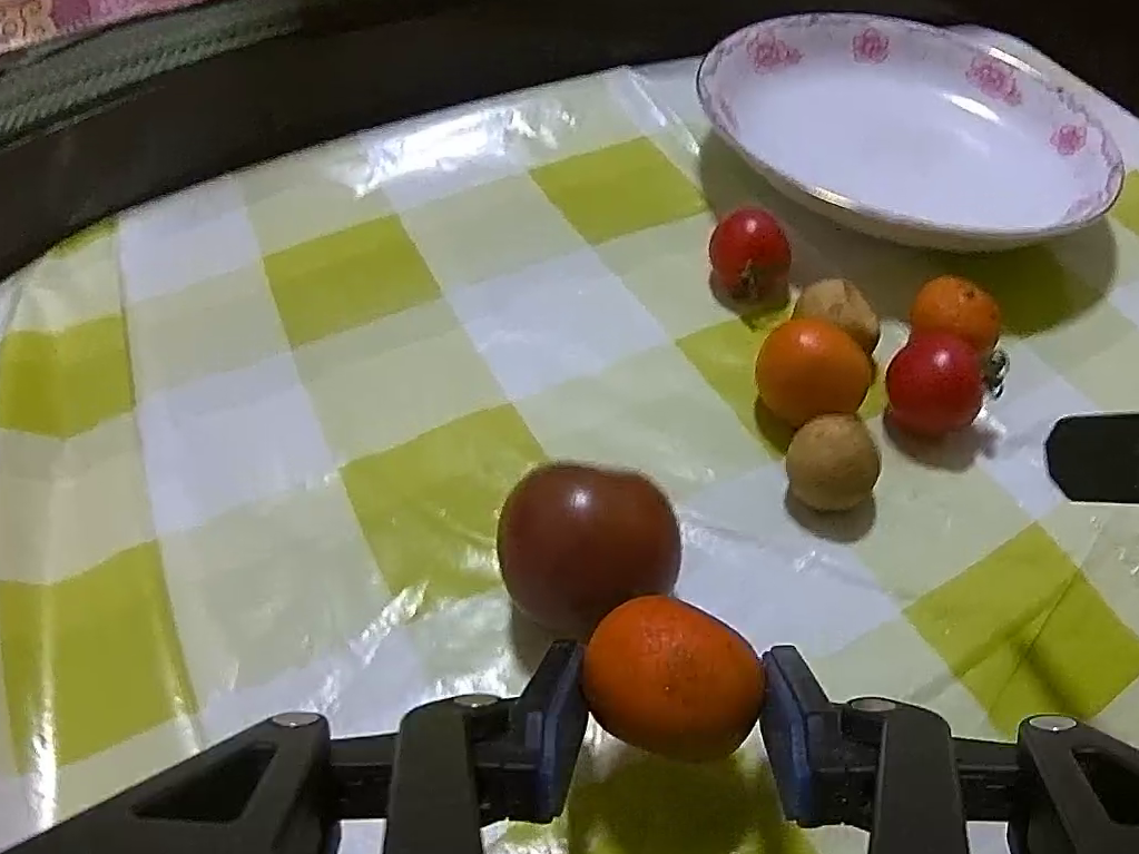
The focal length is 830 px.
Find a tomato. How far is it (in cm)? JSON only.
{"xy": [935, 373], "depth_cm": 23.3}
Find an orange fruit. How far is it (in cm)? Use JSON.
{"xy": [676, 684], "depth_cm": 13.1}
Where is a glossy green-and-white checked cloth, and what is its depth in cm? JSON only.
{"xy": [194, 483], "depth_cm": 21.3}
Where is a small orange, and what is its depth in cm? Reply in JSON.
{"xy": [948, 302], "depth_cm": 25.3}
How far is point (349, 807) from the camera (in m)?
0.10
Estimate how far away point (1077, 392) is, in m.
0.26
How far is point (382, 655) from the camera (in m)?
0.19
